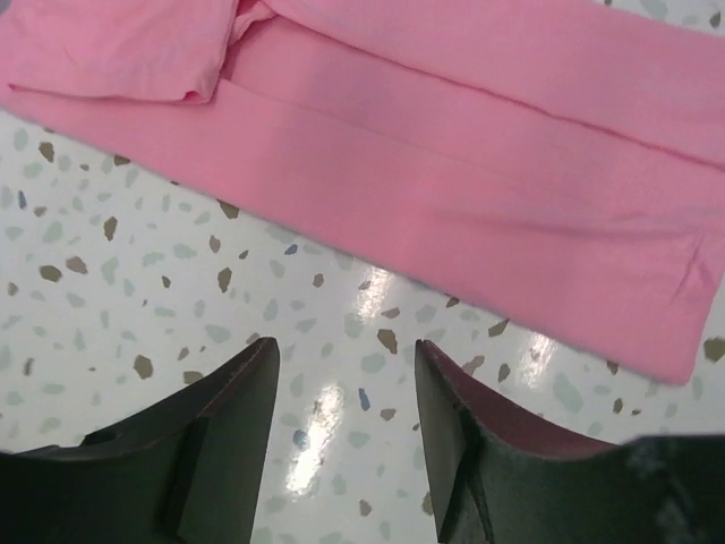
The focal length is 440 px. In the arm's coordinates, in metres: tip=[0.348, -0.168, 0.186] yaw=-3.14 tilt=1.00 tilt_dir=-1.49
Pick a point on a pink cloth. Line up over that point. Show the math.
Pink cloth: at (547, 189)
Spot straight below the gripper: (385, 346)
Gap right in the image ≈ 0.121 m
Gap up in the image ≈ 0.115 m
Image right, in the arm's axes = (cos(yaw), sin(yaw)) = (cos(-3.14), sin(-3.14)) = (-1.000, -0.002)
Image up, in the arm's axes = (-sin(yaw), cos(yaw)) = (0.002, -1.000)
Move = gap right × image right + gap up × image up = 0.121 × (-1.000, -0.002) + 0.115 × (0.002, -1.000) = (-0.121, -0.115) m
Goal = tip + move = (0.348, -0.168) + (-0.121, -0.115) = (0.227, -0.283) m
Length of the move = √((-0.121)² + (-0.115)²) = 0.167 m
Lined up before the move (within 0.02 m)? 0.167 ≥ 0.02, so no
